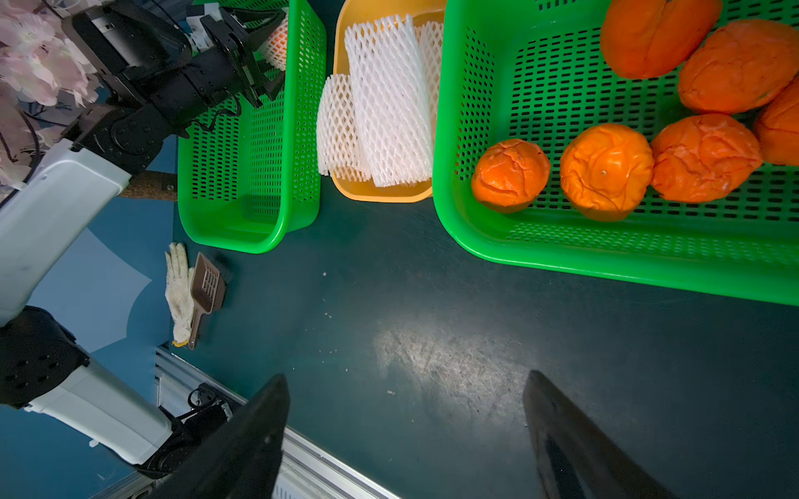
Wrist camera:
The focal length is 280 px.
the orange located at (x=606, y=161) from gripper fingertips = 238 millimetres.
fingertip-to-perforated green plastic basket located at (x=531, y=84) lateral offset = Right: 138 millimetres.
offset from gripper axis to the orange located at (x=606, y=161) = Right: 165 millimetres, up: 36 millimetres.
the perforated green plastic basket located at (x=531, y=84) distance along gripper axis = 276 millimetres.
